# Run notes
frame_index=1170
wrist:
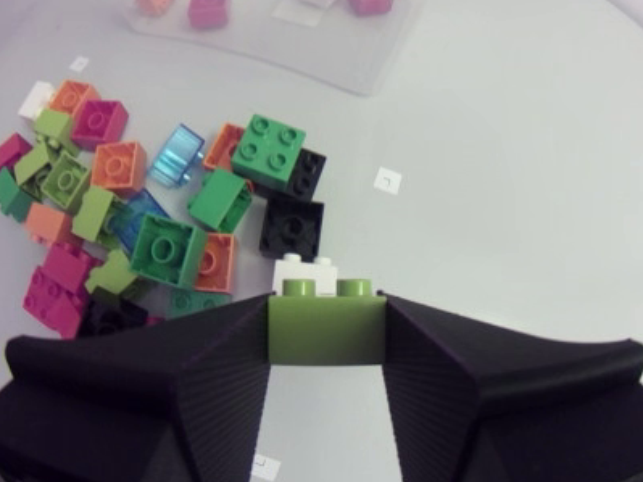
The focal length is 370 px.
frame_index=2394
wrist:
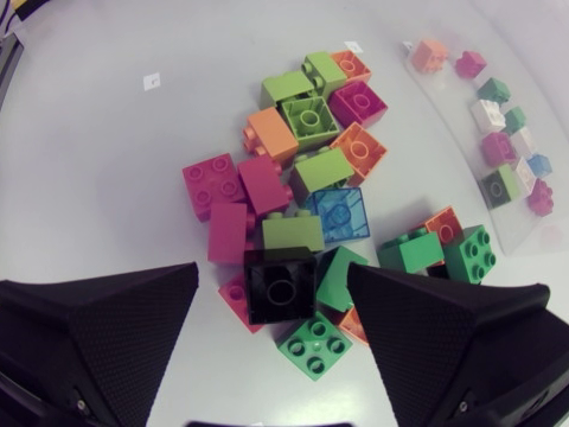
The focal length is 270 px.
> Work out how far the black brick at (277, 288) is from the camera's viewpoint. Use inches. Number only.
5
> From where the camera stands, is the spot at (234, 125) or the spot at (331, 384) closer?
spot at (331, 384)
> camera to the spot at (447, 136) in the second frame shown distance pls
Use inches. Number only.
8
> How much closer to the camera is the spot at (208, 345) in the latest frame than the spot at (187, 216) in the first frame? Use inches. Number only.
3
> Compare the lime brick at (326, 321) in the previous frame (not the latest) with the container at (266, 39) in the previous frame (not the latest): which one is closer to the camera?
lime brick
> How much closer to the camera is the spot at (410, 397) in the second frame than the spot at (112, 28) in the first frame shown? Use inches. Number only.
8
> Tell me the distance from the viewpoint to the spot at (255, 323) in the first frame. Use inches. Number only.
3
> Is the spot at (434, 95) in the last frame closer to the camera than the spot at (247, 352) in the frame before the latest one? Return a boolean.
false
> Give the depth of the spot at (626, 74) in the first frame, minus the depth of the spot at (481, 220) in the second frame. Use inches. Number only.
4
